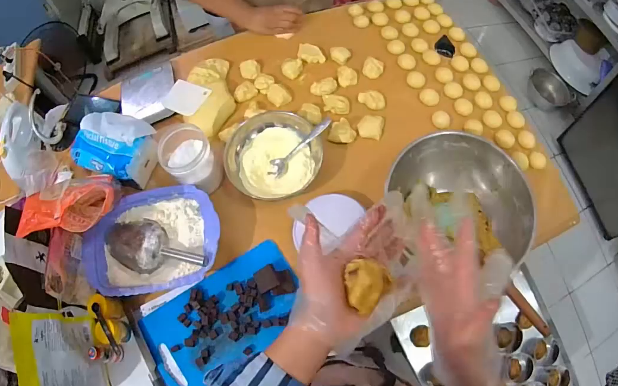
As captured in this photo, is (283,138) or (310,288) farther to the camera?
(283,138)

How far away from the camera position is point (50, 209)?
46.2 cm

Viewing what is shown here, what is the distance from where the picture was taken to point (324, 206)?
1.964 feet

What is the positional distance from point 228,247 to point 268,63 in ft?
1.352

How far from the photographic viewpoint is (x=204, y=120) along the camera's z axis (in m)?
0.707

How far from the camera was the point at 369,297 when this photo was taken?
33.7cm

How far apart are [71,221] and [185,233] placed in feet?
0.650

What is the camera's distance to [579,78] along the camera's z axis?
1.432m

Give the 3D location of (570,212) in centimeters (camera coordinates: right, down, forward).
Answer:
(53.9, 2.9, 61.4)

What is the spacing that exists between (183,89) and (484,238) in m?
0.669

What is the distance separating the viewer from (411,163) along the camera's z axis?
620 millimetres

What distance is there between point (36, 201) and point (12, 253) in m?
0.096

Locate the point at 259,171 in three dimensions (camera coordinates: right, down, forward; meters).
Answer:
(-0.091, -0.039, 0.665)

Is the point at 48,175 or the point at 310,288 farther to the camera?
the point at 48,175

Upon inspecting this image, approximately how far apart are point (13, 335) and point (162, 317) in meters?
0.272

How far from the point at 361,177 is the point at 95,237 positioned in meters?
0.506

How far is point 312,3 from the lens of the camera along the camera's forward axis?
2.766 feet

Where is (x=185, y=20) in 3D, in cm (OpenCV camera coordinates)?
(-64.1, -89.9, 166.6)

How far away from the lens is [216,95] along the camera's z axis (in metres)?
0.725

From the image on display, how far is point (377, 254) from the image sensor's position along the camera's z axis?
39.1 cm
